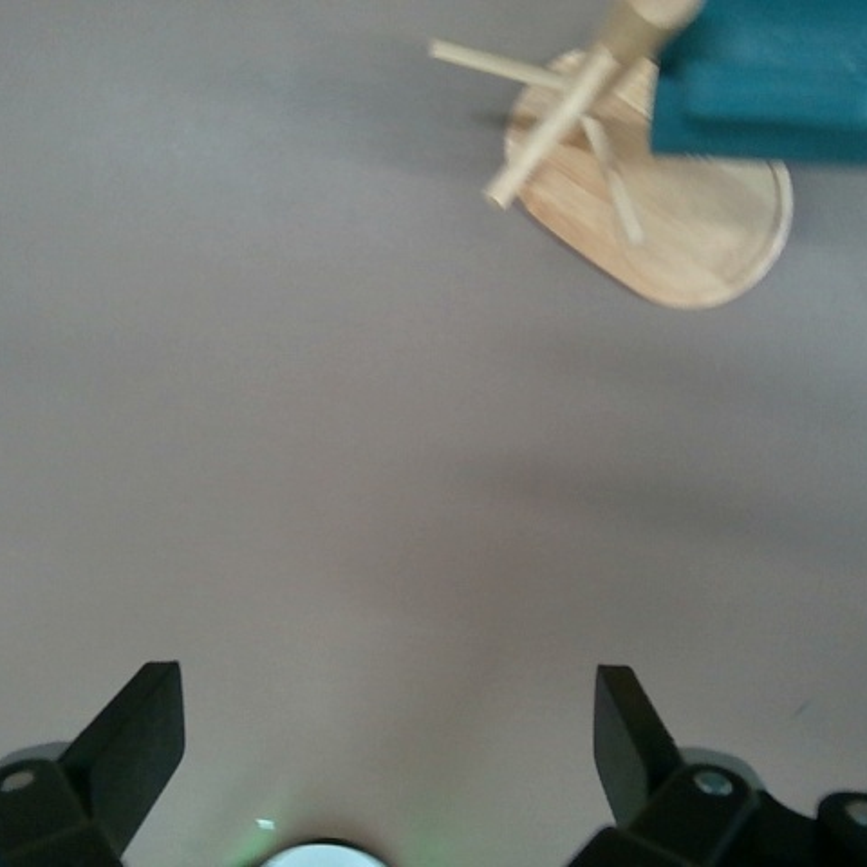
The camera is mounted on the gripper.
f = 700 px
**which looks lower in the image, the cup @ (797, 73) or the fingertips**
the fingertips

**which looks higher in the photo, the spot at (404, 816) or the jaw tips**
the jaw tips

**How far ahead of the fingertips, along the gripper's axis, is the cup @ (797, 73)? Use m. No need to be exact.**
about 0.11 m

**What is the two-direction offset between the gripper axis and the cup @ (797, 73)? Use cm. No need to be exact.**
15 cm to the right, 19 cm up

